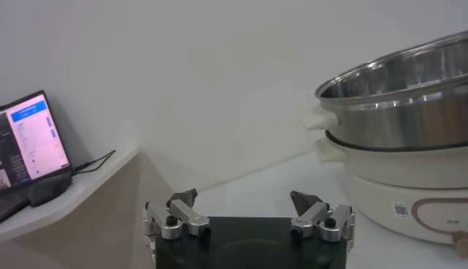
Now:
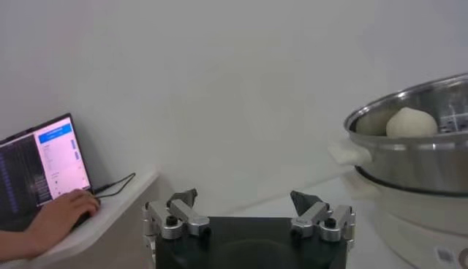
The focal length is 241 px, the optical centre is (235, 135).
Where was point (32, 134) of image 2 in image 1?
[4, 113]
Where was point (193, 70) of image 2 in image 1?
[170, 44]
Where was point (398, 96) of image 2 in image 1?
[369, 66]
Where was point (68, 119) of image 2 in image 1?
[41, 96]
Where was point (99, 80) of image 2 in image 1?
[72, 54]
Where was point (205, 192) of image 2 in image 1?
[185, 168]
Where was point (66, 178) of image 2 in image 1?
[44, 157]
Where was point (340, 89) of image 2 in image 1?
[317, 63]
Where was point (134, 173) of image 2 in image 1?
[115, 150]
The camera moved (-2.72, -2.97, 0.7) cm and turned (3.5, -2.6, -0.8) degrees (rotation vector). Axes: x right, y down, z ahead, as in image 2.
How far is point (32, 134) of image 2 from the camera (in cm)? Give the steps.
Same point in image 1: (4, 113)
Lens distortion: small
With the camera's turn undone = (4, 113) rotated by (-3.5, 2.6, 0.8) degrees = (25, 125)
Parallax in y = 125 - 134 = -9 px, too small to triangulate
Estimated depth ≈ 70.2 cm
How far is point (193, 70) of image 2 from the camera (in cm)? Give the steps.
Same point in image 1: (170, 44)
Lens distortion: small
With the camera's turn undone = (170, 44) rotated by (-3.5, 2.6, 0.8) degrees = (184, 61)
Parallax in x = 184 - 193 = -9 px, too small to triangulate
Estimated depth ≈ 66.6 cm
